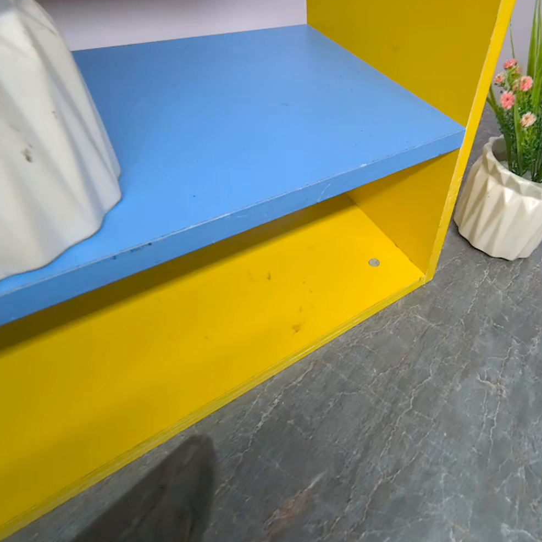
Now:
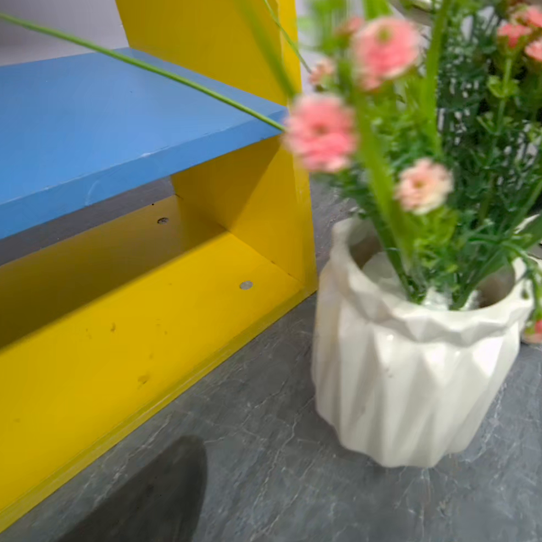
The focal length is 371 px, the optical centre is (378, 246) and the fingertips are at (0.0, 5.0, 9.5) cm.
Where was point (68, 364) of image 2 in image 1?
[238, 300]
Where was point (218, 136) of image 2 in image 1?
[413, 152]
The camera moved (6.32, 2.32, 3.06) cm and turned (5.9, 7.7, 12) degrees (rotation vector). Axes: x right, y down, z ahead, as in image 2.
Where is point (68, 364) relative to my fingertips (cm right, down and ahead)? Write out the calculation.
In image 1: (238, 300)
Lens distortion: small
Without the rotation = (238, 300) rotated by (-5.9, -7.7, -12) degrees = (194, 380)
Shift in x = 194 - 68 = 126 px
Pixels from centre = 194 - 378 = -184 px
Depth = (focal length * move right - pixels from centre * move ahead) / shift = (371 * 6.32 - (-184) * 3.06) / 126 = (2344.72 - (-563.04)) / 126 = 2907.76 / 126 = 23.1 cm
Right of the camera ~ -19.3 cm
Down from the camera ~ 6.9 cm
Offset = (right, down, depth) - fingertips = (-19.3, 6.9, 23.1) - (0.0, 5.0, 9.5) = (-19.3, 1.9, 13.6) cm
Would the fingertips close on that exact spot? no
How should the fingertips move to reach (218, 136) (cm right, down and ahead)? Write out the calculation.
In image 1: (413, 152)
Lens distortion: small
Without the rotation = (413, 152) rotated by (-5.9, -7.7, -12) degrees = (347, 192)
Shift in x = 347 - 218 = 129 px
Pixels from centre = 347 - 378 = -31 px
Depth = (focal length * move right - pixels from centre * move ahead) / shift = (371 * 6.32 - (-31) * 3.06) / 129 = (2344.72 - (-94.86)) / 129 = 2439.58 / 129 = 18.9 cm
Right of the camera ~ -8.1 cm
Down from the camera ~ -5.2 cm
Offset = (right, down, depth) - fingertips = (-8.1, -5.2, 18.9) - (0.0, 5.0, 9.5) = (-8.1, -10.2, 9.4) cm
Would the fingertips close on that exact spot? no
